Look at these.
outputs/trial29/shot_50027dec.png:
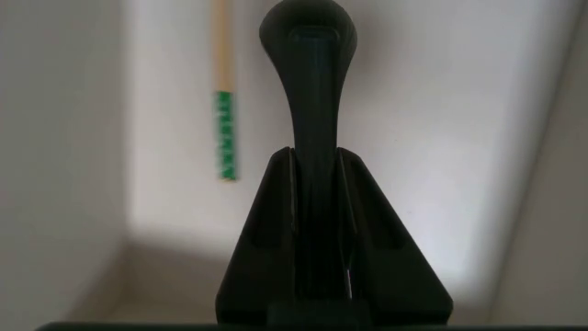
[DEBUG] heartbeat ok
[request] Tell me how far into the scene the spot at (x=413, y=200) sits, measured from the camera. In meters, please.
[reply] 0.249 metres.
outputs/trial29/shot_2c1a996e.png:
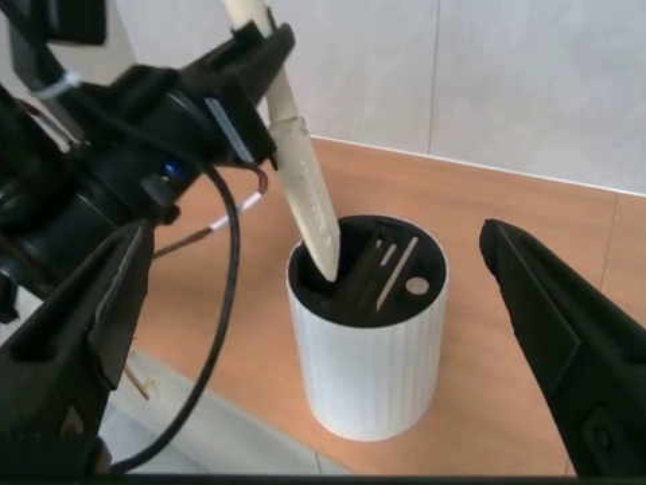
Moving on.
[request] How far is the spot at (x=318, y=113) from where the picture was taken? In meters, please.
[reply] 0.935 metres.
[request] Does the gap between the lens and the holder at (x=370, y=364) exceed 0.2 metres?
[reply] Yes.
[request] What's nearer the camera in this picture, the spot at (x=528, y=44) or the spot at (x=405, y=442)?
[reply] The spot at (x=405, y=442).
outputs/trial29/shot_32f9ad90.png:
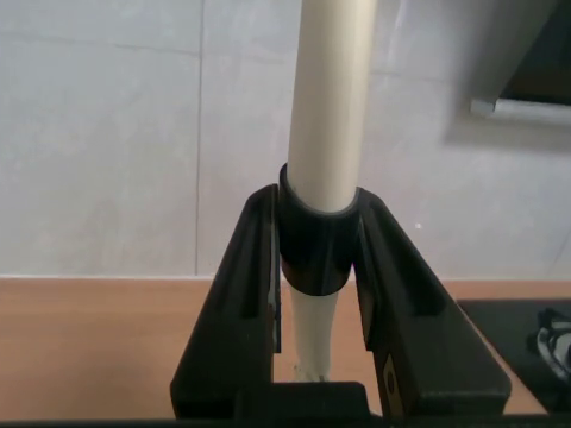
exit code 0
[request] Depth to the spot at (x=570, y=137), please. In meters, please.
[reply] 0.745 metres.
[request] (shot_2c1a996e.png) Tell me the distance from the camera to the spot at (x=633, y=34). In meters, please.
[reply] 0.613 metres.
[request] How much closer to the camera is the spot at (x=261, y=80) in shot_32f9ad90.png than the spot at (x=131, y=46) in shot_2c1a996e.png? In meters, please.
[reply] 0.462 metres.
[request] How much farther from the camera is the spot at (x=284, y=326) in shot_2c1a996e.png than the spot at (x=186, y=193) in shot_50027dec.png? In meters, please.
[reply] 0.339 metres.
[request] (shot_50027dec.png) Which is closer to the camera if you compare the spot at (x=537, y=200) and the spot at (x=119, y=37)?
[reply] The spot at (x=537, y=200).
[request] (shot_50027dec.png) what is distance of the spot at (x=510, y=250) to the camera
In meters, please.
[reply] 0.231 metres.
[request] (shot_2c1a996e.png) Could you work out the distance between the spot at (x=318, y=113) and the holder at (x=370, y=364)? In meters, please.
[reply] 0.668 metres.
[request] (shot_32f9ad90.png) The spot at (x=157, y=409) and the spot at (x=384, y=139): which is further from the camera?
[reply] The spot at (x=384, y=139).
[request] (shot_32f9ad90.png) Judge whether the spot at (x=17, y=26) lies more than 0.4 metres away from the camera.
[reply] Yes.
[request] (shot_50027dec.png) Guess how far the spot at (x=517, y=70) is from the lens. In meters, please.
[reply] 0.206 metres.
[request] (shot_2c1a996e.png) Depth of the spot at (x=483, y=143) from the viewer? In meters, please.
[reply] 0.807 metres.
